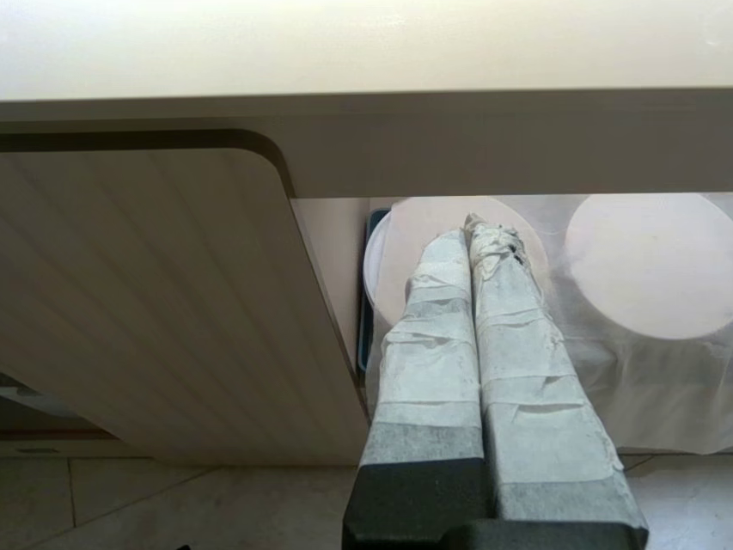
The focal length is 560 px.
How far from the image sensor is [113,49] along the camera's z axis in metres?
0.33

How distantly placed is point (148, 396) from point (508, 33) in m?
0.63

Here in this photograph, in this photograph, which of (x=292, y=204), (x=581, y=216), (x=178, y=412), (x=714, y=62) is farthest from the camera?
(x=178, y=412)

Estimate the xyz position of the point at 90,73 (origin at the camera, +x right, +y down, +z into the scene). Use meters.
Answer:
(-0.152, -0.112, 0.319)

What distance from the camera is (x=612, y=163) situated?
1.101 ft

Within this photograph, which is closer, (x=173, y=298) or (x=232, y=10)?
(x=232, y=10)

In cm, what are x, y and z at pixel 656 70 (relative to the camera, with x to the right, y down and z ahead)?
(15.7, -11.1, 28.2)

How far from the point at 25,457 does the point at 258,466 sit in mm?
448

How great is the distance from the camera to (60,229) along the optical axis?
41.5 cm

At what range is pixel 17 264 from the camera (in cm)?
46.1

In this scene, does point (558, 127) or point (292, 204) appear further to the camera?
point (292, 204)

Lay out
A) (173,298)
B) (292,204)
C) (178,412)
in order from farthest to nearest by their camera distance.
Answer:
1. (178,412)
2. (173,298)
3. (292,204)

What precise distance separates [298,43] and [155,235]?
0.18 m

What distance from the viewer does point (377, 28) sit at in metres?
0.32

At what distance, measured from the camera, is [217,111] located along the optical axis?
0.31m

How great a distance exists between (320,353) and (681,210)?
0.52 meters

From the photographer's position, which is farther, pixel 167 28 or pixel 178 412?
pixel 178 412

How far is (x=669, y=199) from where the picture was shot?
2.360 ft

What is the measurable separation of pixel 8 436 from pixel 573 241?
3.562ft

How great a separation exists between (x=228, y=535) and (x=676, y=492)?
32.68 inches

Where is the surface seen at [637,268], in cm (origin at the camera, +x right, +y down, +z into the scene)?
(34.9, -0.8, 67.7)

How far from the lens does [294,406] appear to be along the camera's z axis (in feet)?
2.47

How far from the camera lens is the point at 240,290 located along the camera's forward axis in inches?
18.96
